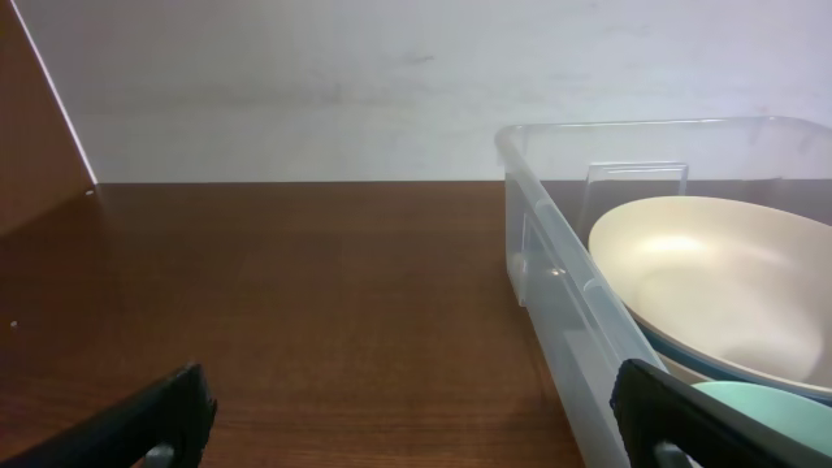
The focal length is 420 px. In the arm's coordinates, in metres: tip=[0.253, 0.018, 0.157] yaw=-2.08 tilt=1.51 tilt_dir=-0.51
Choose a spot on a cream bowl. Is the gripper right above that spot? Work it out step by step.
Cream bowl: pixel (727, 281)
Where the gripper would land: below the image
Offset right in the image ≈ 0.252 m
Offset up in the image ≈ 0.215 m
Image right, in the arm's axes = (cos(yaw), sin(yaw)) = (cos(-2.08), sin(-2.08)) = (-0.487, -0.873)
Image up, in the arm's axes = (-sin(yaw), cos(yaw)) = (0.873, -0.487)
Move = offset right × image right + offset up × image up = 0.252 × (-0.487, -0.873) + 0.215 × (0.873, -0.487) = (0.065, -0.325) m
New position = tip + move = (0.253, 0.018) + (0.065, -0.325) = (0.318, -0.307) m
Length of the move = √(0.065² + (-0.325)²) = 0.331 m
Lined up (within 0.02 m)? 0.331 ≥ 0.02, so no
